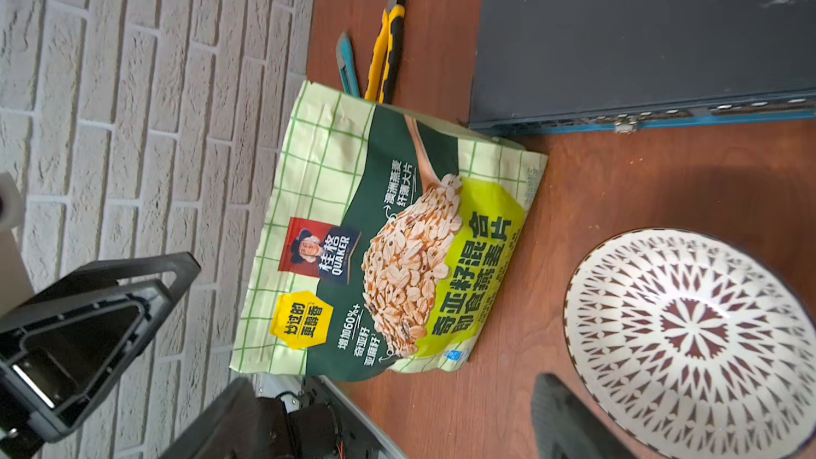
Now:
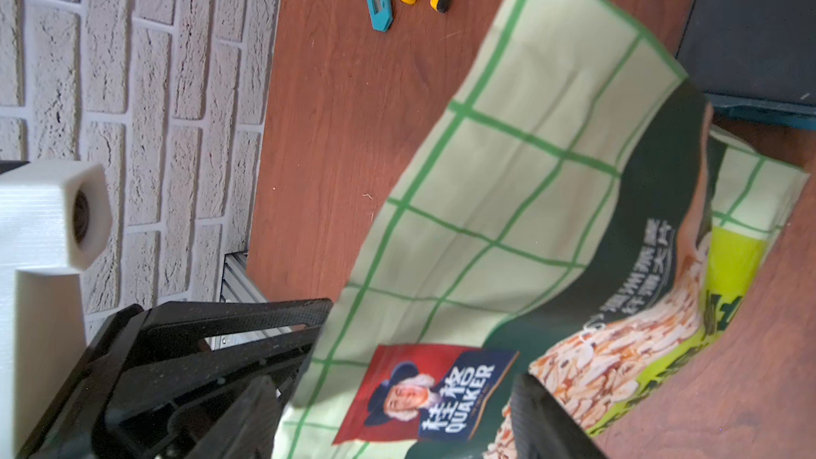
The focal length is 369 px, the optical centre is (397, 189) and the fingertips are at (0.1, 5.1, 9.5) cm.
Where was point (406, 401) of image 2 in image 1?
[309, 250]
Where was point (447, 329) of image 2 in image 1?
[320, 213]
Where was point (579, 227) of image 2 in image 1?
[353, 158]
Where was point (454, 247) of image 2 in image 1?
[308, 169]
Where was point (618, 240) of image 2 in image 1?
[374, 165]
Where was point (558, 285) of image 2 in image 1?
[354, 185]
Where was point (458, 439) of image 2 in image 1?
[341, 281]
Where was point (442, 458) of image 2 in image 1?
[340, 301]
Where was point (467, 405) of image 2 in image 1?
[340, 258]
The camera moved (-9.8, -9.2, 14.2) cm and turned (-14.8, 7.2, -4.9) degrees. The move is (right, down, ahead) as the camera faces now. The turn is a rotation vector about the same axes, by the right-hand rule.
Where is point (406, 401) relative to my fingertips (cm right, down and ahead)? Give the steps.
Same point in image 1: (309, 250)
Lens distortion: small
Without the rotation = (309, 250) rotated by (14.8, -7.2, 4.9) degrees = (258, 144)
Disparity in y = 144 − 401 = -257 px
Pixels from centre = 144 − 189 = -45 px
Depth = (focal length × move down − pixels from centre × move ahead) / disparity = (369 × (-9.2) − (-45) × 14.2) / (-257) = (-3394.8 − (-639)) / (-257) = -2755.8 / (-257) = 10.7 cm
Right of the camera ≈ 0.3 cm
Down from the camera ≈ 5.8 cm
From the fingertips = (right, down, depth) − fingertips = (0.3, 5.8, 10.7) − (0.1, 5.1, 9.5) = (0.2, 0.7, 1.2) cm
Between the fingers? maybe
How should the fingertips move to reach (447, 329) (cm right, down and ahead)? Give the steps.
Same point in image 1: (320, 213)
Lens distortion: small
Without the rotation = (320, 213) rotated by (14.8, -7.2, 4.9) degrees = (270, 107)
Disparity in y = 107 − 329 = -222 px
Pixels from centre = 107 − 189 = -82 px
Depth = (focal length × move down − pixels from centre × move ahead) / disparity = (369 × (-9.2) − (-82) × 14.2) / (-222) = (-3394.8 − (-1164.4)) / (-222) = -2230.4 / (-222) = 10.0 cm
Right of the camera ≈ 1.4 cm
Down from the camera ≈ 3.5 cm
From the fingertips = (right, down, depth) − fingertips = (1.4, 3.5, 10.0) − (0.1, 5.1, 9.5) = (1.3, -1.6, 0.5) cm
Between the fingers? maybe
